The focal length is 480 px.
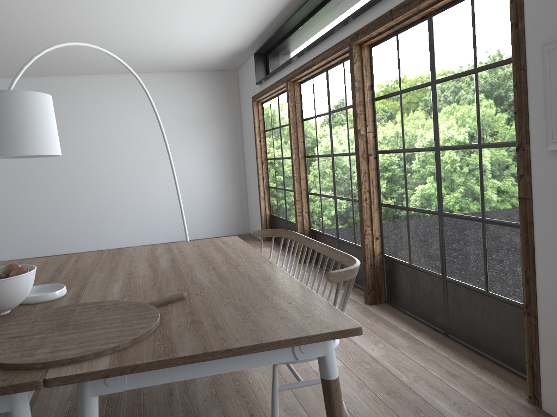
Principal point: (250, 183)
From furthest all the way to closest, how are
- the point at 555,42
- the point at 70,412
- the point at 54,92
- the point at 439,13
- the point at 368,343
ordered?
the point at 54,92, the point at 368,343, the point at 439,13, the point at 70,412, the point at 555,42

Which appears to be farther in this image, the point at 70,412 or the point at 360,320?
the point at 360,320

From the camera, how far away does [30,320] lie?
1.76 meters

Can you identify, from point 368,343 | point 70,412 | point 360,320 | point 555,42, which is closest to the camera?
point 555,42

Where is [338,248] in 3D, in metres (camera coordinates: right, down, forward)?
(0.90, 0.68, 4.95)

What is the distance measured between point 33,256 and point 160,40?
4.09 meters

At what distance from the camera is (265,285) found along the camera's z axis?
2.06 meters

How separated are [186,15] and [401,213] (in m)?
3.02

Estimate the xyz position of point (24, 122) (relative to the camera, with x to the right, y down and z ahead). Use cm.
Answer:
(-100, -27, 211)

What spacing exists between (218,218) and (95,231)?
79.9 inches

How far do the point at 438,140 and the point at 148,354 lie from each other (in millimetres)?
2439

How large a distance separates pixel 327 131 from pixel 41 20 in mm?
3111

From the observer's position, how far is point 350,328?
149cm

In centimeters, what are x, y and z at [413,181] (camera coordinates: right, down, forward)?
(118, -1, 348)

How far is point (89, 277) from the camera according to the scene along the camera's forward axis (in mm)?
2496

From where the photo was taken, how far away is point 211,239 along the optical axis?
342 cm

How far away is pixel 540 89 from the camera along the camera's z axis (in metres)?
2.14

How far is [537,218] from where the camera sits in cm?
223

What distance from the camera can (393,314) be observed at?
12.3 ft

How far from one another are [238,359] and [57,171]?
6.92m

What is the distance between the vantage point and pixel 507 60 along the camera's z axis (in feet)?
8.23

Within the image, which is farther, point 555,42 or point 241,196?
point 241,196

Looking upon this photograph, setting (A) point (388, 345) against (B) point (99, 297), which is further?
(A) point (388, 345)
